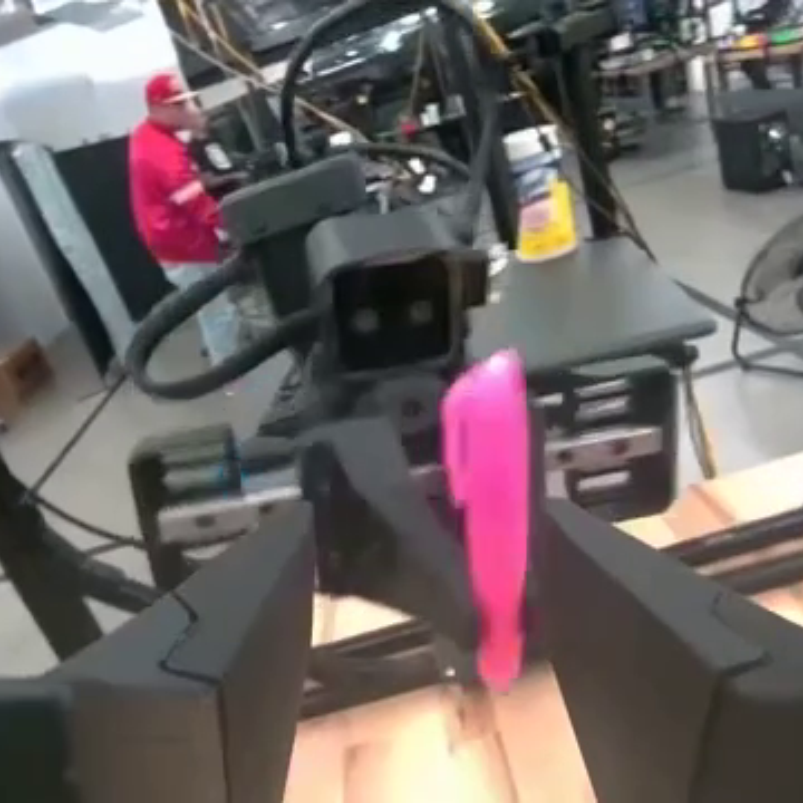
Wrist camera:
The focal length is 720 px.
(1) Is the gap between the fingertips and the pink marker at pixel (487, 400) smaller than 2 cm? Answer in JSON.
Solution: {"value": false}
